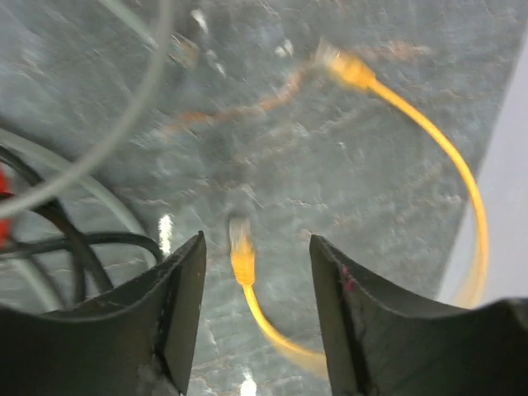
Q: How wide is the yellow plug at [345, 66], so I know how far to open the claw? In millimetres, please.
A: I'd say 16 millimetres.
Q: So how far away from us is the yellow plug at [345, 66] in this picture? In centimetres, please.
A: Approximately 19 centimetres.
